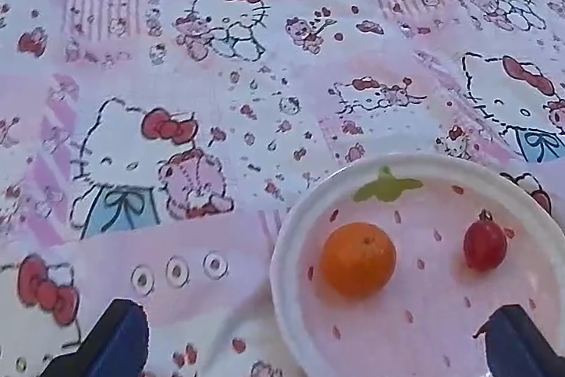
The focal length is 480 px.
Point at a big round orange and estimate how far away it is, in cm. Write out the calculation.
Pixel: (357, 257)
Opposite edges: (331, 286), (385, 232)
Size in the image = √((385 − 331)² + (286 − 232)²) = 76 px
True size ≈ 4.5 cm
Distance = focal length × true size ÷ size in the image = 480 × 4.5 ÷ 76 = 28.4 cm
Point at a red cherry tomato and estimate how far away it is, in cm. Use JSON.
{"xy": [483, 239], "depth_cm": 29.7}
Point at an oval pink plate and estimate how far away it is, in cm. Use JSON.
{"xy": [400, 359], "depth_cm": 26.4}
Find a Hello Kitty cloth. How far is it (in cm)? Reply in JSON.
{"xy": [119, 126], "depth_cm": 34.6}
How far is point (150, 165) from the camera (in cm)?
31.8
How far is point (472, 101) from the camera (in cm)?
39.9
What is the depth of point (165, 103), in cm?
36.7
